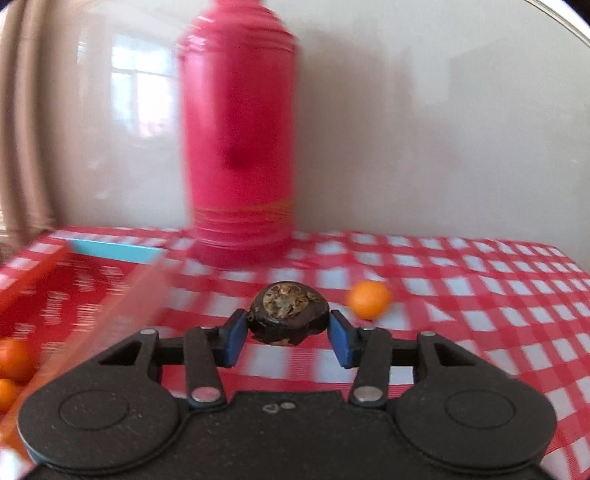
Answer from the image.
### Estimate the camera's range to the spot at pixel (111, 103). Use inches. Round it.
16 inches

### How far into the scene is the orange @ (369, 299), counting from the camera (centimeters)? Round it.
24 centimeters

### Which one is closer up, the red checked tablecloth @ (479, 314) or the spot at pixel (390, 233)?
The red checked tablecloth @ (479, 314)

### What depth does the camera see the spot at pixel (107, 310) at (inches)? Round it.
7 inches

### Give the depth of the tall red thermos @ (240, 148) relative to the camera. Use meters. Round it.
0.27 meters

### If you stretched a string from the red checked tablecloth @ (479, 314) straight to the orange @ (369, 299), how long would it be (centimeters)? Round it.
14 centimeters

